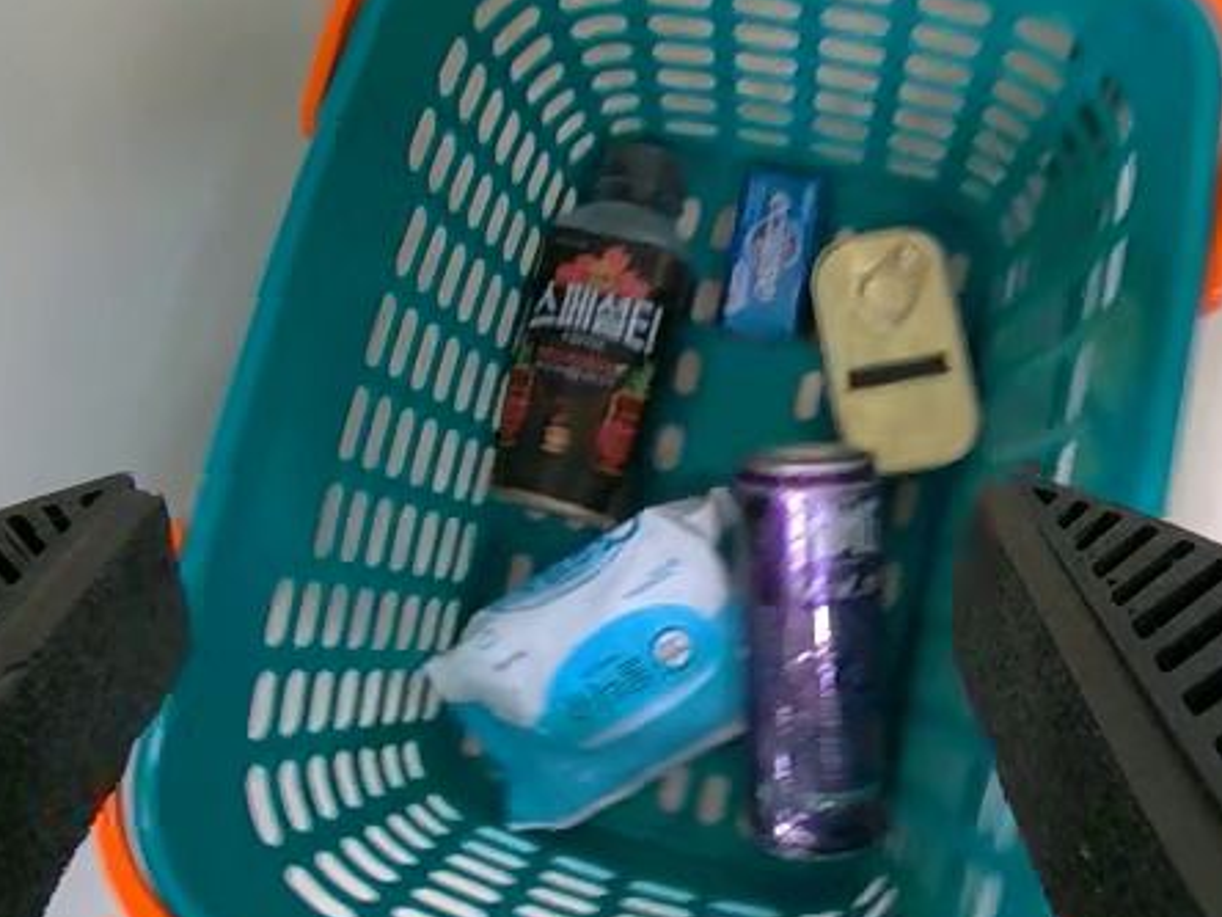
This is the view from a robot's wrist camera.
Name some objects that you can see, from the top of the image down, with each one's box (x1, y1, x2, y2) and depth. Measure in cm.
1. dark brown bottle: [493, 143, 691, 526]; 44.2 cm
2. small blue box: [724, 168, 823, 336]; 48.4 cm
3. purple can: [735, 443, 886, 856]; 39.2 cm
4. blue white wipes package: [427, 490, 743, 829]; 43.9 cm

